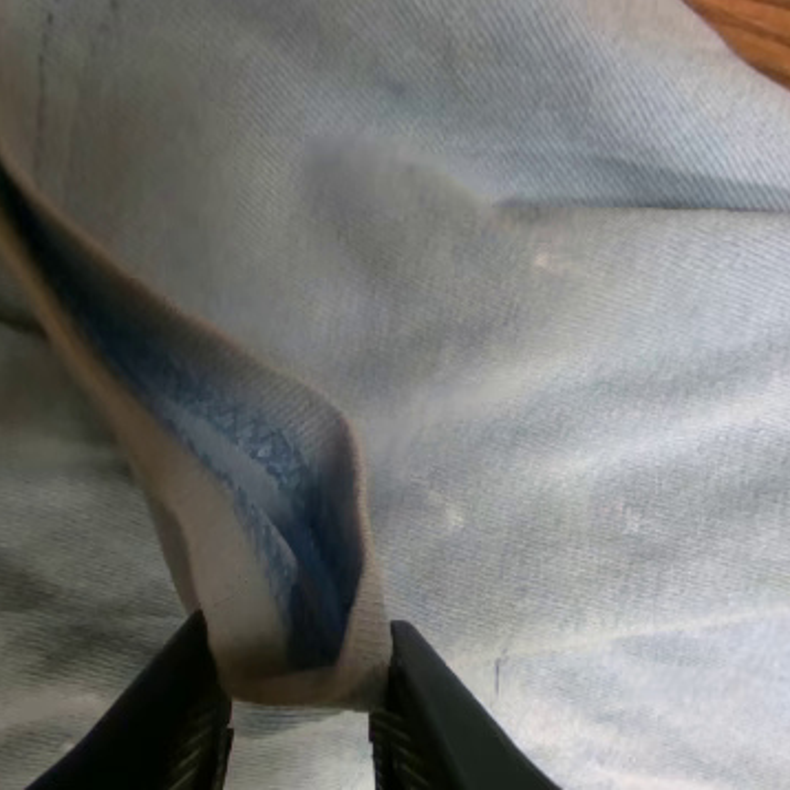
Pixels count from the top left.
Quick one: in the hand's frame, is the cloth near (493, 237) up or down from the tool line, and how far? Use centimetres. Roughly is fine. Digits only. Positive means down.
-4

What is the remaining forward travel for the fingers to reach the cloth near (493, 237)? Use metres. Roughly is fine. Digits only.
0.04

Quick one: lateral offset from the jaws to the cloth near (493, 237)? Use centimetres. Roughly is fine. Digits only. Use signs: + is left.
-3

